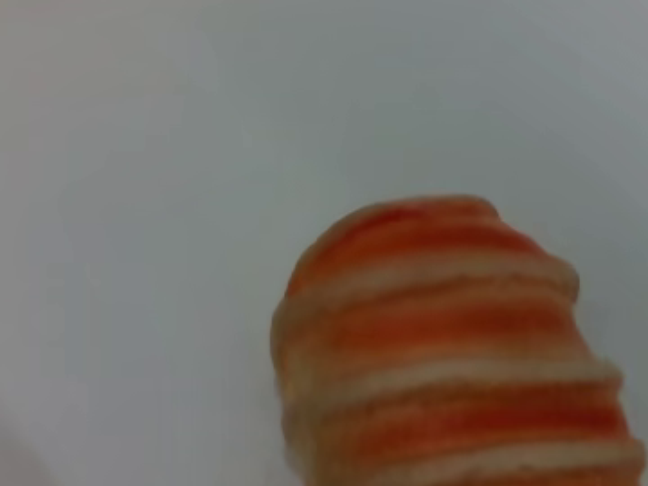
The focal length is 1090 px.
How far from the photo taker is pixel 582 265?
0.253m

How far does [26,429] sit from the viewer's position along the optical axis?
0.210 meters

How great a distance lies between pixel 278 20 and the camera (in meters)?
0.272

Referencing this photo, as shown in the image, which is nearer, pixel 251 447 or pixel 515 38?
pixel 251 447

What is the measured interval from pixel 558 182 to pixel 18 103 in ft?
0.420

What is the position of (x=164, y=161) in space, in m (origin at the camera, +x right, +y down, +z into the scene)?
(-0.036, -0.019, 0.246)

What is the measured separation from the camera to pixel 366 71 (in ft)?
0.885

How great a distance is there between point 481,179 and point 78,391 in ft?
0.350

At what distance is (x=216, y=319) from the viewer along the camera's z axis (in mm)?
229

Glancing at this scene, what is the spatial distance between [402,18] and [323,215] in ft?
0.211

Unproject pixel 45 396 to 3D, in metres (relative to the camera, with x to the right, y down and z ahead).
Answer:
(-0.055, 0.031, 0.214)

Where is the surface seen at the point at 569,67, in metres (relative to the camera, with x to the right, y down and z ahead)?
(0.063, -0.045, 0.283)

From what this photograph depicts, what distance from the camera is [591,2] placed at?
0.969 ft

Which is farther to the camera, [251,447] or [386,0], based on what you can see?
[386,0]

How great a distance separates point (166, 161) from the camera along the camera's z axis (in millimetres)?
246

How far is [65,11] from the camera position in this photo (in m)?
0.261

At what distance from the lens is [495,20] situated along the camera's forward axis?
28.6 centimetres

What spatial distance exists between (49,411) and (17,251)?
0.120 ft

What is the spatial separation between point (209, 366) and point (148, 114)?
64mm
